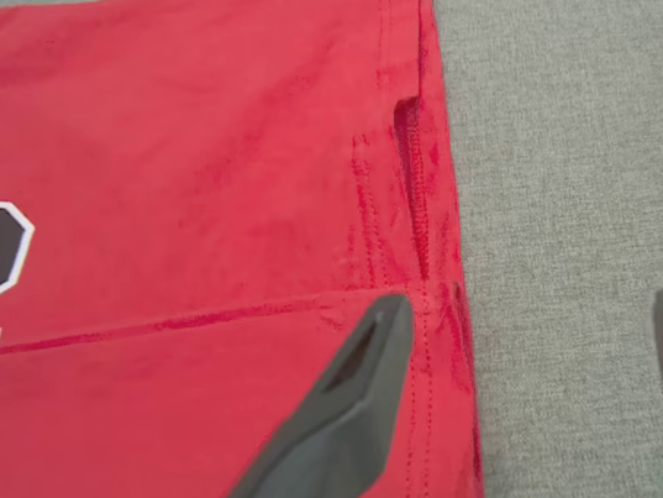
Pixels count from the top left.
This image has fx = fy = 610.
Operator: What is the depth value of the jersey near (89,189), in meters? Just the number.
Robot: 0.249
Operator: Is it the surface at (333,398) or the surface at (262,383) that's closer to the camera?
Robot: surface at (333,398)
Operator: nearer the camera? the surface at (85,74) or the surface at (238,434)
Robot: surface at (238,434)
